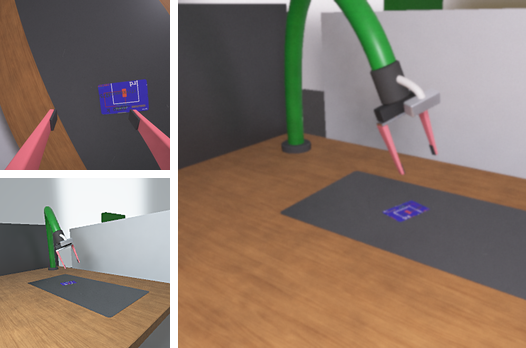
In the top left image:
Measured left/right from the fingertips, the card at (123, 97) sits 0.060 metres to the right.
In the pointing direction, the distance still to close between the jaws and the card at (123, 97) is 0.081 metres.
